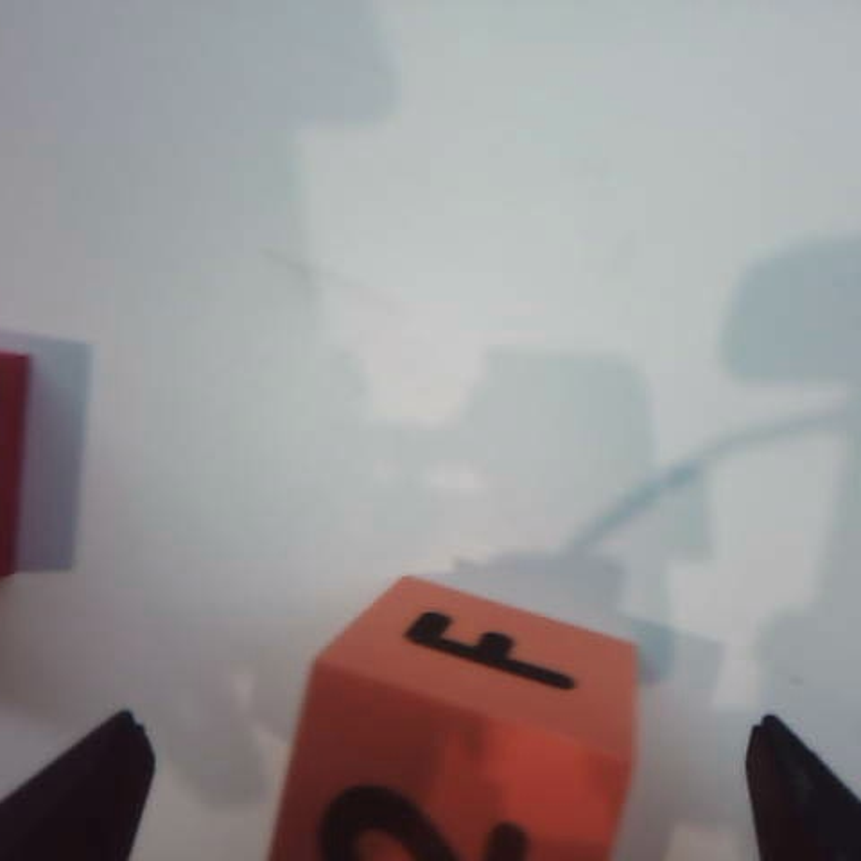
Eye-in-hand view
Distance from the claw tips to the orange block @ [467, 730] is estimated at 28 mm.
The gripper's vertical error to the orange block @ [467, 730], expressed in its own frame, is 21 mm down.
